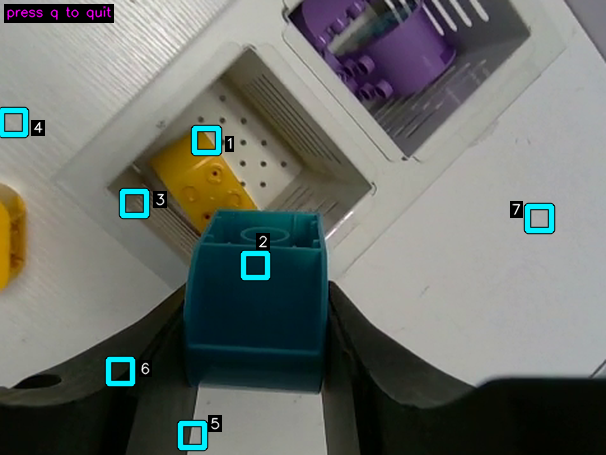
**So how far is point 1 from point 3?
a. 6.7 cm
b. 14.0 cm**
a.

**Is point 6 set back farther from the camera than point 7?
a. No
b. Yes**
a.

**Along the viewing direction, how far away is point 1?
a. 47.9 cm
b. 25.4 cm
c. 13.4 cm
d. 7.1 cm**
b.

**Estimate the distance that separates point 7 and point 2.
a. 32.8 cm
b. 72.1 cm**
a.

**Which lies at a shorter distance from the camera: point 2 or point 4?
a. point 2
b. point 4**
a.

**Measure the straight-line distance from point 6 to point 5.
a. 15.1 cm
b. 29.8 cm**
b.

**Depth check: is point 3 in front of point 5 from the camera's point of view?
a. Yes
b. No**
a.

